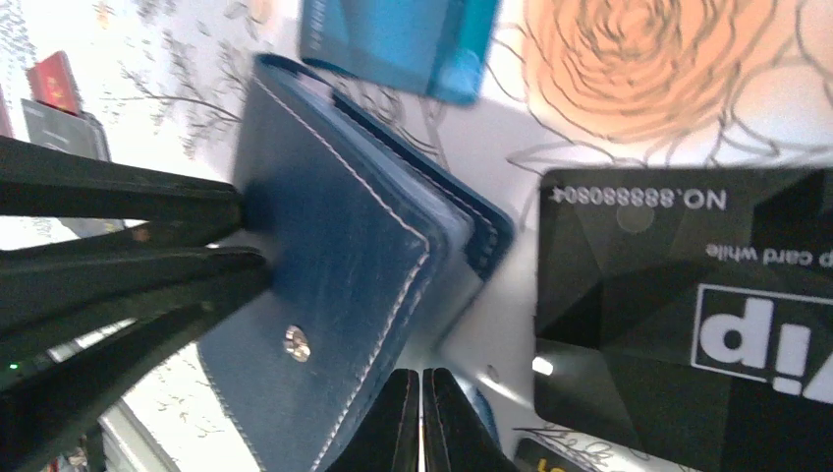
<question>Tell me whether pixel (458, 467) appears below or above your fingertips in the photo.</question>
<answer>Below</answer>
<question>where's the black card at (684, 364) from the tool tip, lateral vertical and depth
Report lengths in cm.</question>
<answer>Right 5 centimeters, up 2 centimeters, back 1 centimeter</answer>
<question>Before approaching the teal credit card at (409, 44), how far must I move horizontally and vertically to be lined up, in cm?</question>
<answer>Left 0 centimeters, up 7 centimeters</answer>
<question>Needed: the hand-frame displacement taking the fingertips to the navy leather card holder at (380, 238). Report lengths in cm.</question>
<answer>Left 1 centimeter, up 4 centimeters, back 0 centimeters</answer>
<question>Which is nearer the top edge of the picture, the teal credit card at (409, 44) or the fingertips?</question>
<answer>The teal credit card at (409, 44)</answer>
